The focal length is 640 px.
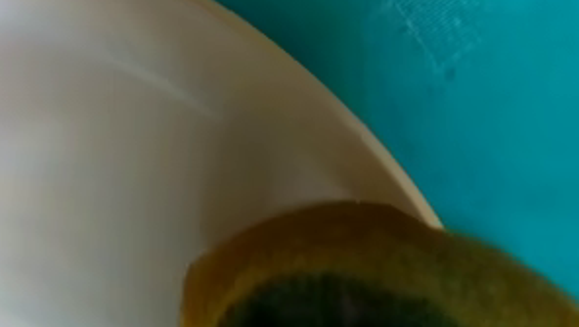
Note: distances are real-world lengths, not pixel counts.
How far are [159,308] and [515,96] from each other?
0.07 m

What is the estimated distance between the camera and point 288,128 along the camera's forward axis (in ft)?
0.34

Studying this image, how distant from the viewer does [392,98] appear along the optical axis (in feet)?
0.34

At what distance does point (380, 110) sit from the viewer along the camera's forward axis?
105 mm

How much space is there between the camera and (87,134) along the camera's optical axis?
102mm

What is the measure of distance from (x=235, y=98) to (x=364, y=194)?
1.00 inches

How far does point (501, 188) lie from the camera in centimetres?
10.7

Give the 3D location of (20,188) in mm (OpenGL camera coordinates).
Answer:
(-42, -4, -104)

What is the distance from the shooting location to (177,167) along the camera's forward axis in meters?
0.10

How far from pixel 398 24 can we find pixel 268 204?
3.6cm

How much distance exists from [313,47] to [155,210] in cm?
3.6

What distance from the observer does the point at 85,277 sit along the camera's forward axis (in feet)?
0.35

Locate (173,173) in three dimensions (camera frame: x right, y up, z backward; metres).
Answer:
(-0.018, -0.002, -0.104)

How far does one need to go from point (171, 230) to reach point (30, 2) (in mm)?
39

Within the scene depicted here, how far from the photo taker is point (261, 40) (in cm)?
10.0

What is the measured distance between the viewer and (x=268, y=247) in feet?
0.33

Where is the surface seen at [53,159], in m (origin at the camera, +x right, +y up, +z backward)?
(-0.036, 0.000, -0.103)

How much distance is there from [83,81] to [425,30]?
2.12 inches
